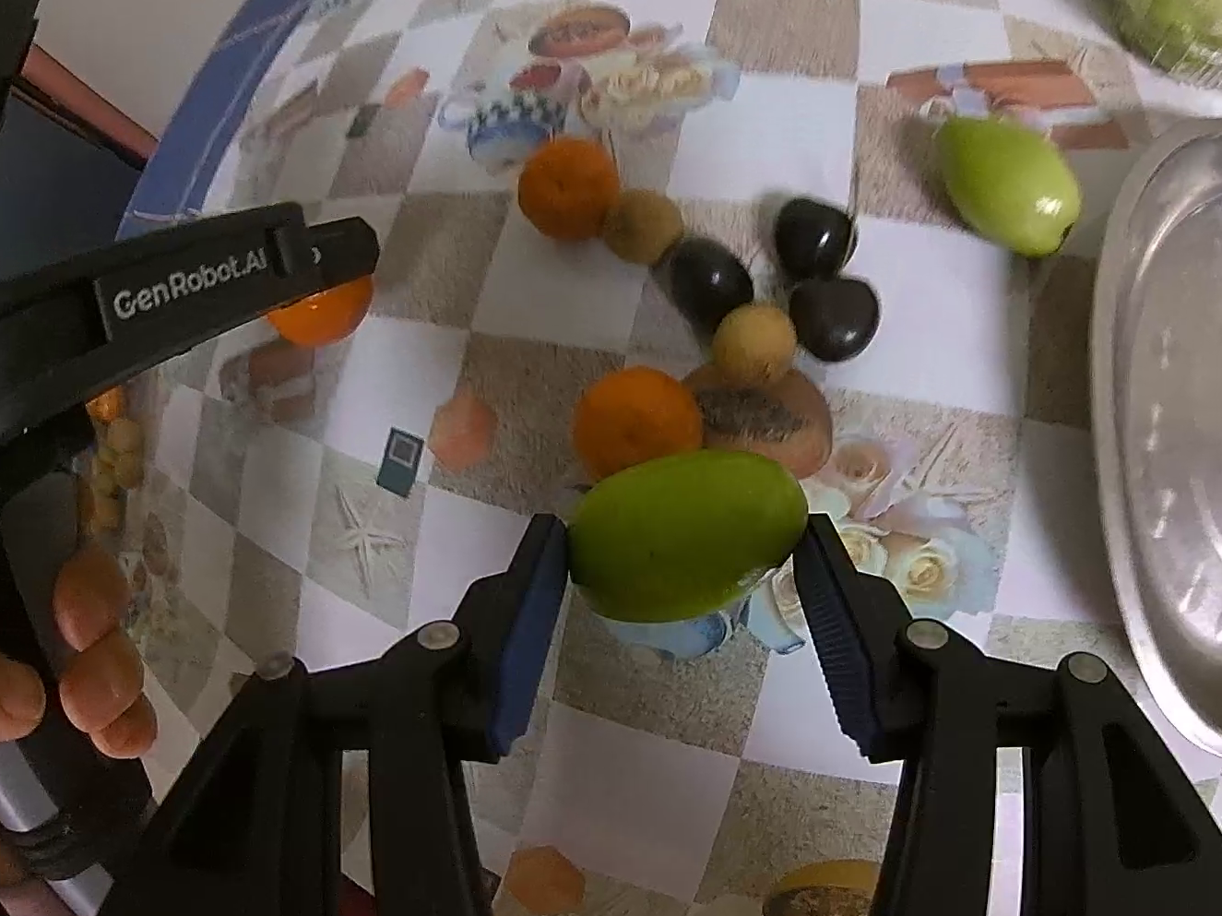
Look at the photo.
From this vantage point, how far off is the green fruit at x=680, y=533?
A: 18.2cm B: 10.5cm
B
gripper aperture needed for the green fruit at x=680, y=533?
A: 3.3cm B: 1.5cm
A
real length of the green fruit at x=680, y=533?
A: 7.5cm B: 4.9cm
B
